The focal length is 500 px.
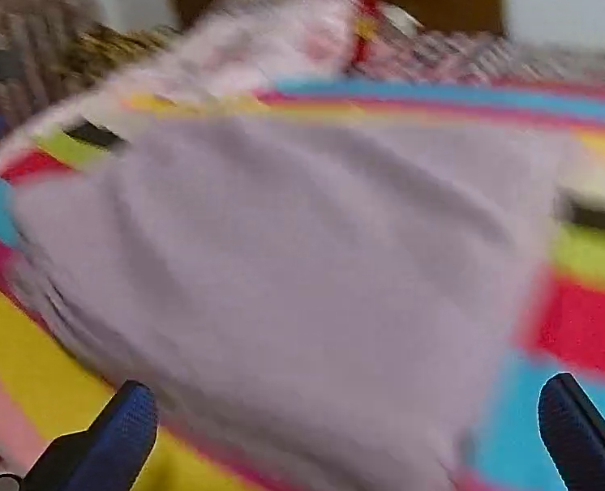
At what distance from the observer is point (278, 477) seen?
0.594 ft

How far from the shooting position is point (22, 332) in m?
0.31

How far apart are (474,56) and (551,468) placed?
1358mm

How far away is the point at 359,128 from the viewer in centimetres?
30.6

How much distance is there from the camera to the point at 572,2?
1.28 m

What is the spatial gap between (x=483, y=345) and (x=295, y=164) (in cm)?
16.0

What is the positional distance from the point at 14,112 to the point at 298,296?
7.460 ft

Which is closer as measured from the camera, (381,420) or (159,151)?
(381,420)

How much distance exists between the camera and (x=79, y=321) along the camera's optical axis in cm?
22.6

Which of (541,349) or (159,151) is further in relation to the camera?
(159,151)

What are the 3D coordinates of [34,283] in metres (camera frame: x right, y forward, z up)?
(-0.185, 0.308, -0.025)

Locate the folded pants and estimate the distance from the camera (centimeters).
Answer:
(300, 280), 21.7 centimeters

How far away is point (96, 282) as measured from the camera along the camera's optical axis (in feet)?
0.79

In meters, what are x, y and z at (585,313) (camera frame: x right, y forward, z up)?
(0.138, 0.216, -0.034)

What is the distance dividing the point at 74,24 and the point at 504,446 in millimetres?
2602

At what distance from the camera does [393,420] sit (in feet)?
0.49

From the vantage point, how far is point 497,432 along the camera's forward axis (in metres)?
0.18

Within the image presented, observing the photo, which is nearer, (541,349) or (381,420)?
(381,420)
